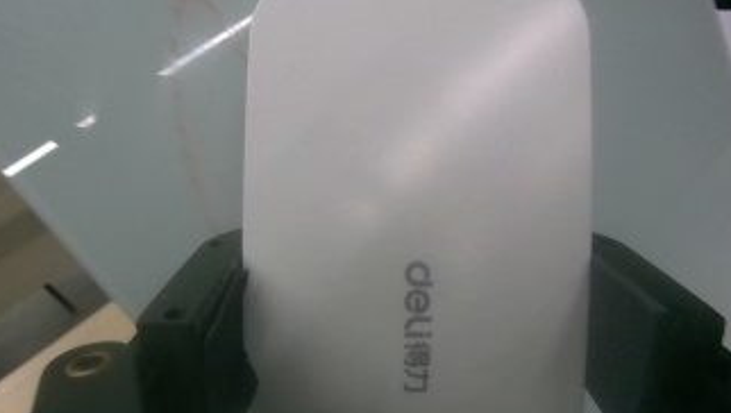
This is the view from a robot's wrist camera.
Operator: From the camera's point of view, is the white mouse located at (416,241) or the spot at (711,85) farther away? Reply in plain English.
Robot: The spot at (711,85) is the more distant one.
Operator: How far does the spot at (536,323) lie from the point of view of this shot? Roughly is fine. Reply in plain English.
Robot: Looks like 8 cm.
Operator: Camera-to-spot at (196,330) range? Roughly is fine. Reply in plain English.
Robot: Roughly 7 cm from the viewpoint.
Operator: Which has the lower depth value, the spot at (35,228) or the spot at (398,105)? Reply in plain English.
Robot: Going with the spot at (398,105).
Operator: how far is it the spot at (536,323) to the spot at (348,300)
Roughly is fine. Reply in plain English.
Robot: Roughly 3 cm in a straight line.
